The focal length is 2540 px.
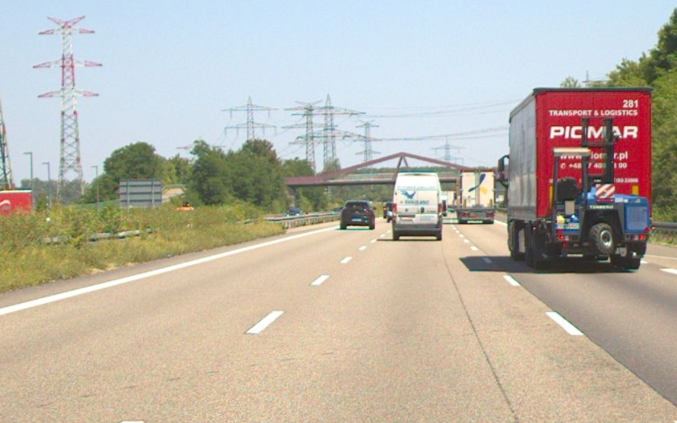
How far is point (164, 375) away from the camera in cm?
2197

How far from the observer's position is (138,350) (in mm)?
25567

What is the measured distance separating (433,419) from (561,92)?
121 feet

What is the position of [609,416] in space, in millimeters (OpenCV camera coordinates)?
(1905, 1435, 17795)

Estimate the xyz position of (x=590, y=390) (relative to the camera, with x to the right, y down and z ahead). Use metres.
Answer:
(2.01, 1.41, 20.16)

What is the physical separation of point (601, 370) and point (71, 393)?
5.41 m

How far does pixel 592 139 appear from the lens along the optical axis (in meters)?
54.5

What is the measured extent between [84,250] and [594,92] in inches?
453

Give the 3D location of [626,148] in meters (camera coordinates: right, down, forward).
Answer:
(6.19, -1.35, 54.43)

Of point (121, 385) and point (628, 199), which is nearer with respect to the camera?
point (121, 385)

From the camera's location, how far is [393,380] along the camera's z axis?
21.1 metres

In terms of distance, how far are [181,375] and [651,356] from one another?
5170 millimetres

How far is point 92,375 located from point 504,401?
4.33 metres

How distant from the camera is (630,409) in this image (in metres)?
18.3

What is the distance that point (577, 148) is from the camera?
5448cm

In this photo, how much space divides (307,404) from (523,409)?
1692 millimetres

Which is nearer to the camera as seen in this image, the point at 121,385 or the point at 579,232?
the point at 121,385

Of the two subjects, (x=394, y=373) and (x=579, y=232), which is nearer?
(x=394, y=373)

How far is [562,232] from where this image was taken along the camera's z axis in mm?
54384

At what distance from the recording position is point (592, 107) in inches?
2143

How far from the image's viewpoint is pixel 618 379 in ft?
70.6
